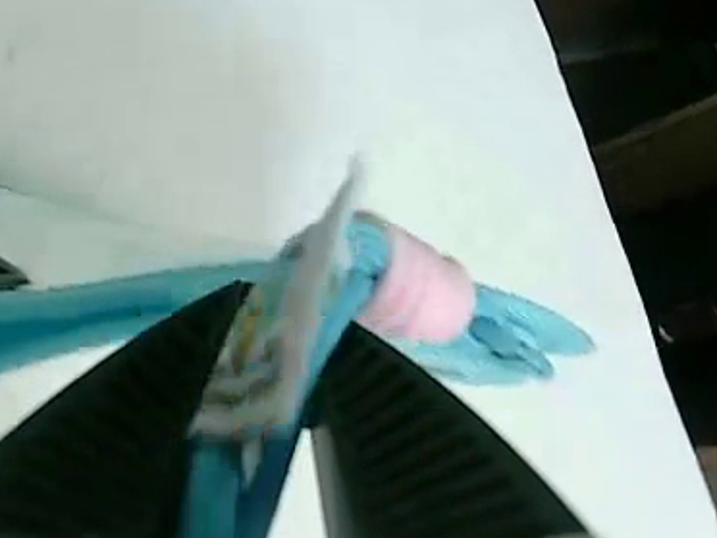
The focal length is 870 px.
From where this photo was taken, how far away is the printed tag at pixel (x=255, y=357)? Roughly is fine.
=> 12 centimetres
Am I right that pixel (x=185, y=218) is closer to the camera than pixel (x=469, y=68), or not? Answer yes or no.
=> yes
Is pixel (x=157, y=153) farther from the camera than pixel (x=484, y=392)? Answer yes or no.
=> no
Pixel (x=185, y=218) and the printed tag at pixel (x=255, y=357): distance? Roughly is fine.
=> 26 centimetres
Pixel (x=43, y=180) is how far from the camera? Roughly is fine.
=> 34 centimetres
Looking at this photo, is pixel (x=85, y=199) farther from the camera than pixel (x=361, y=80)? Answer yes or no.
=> no
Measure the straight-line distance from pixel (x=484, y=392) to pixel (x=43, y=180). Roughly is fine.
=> 23 centimetres
